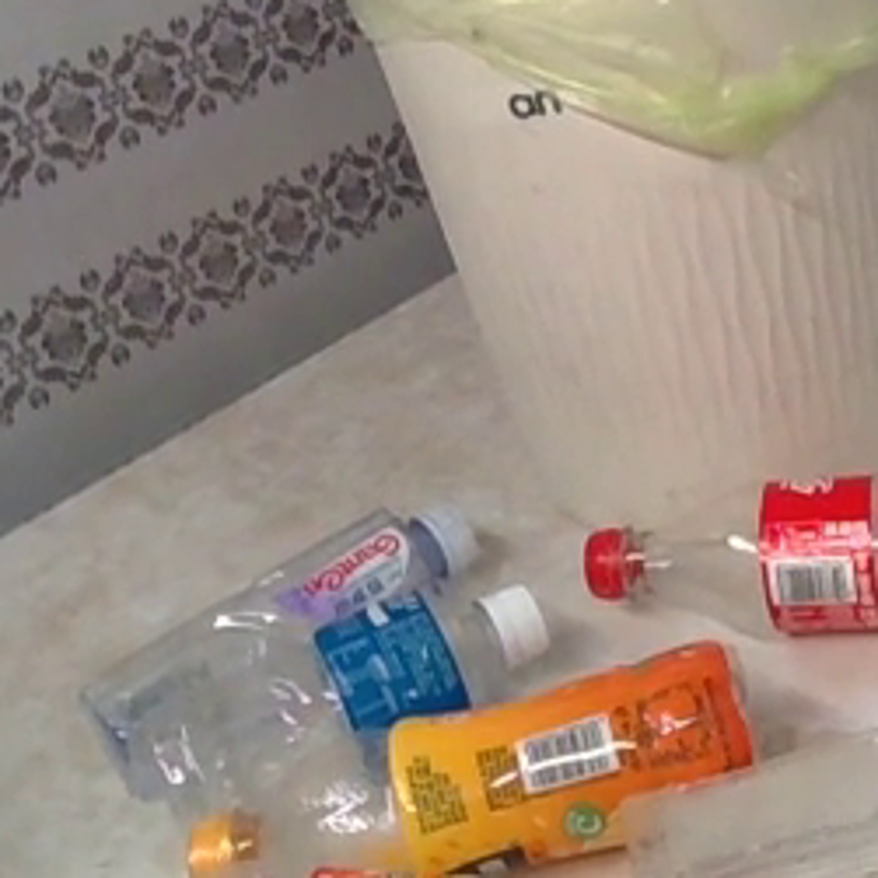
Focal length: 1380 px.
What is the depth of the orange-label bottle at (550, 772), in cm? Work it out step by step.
Real size ≈ 12.1 cm
Edge pixels: (400, 813), (745, 721)
Apparent size = √((745 - 400)² + (813 - 721)²) = 357 px
Distance from the camera = focal length × real size / apparent size = 1380 × 12.1 / 357 = 46.8 cm
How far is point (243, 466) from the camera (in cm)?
82.5
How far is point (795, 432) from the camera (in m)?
0.614
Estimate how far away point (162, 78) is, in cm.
91.7
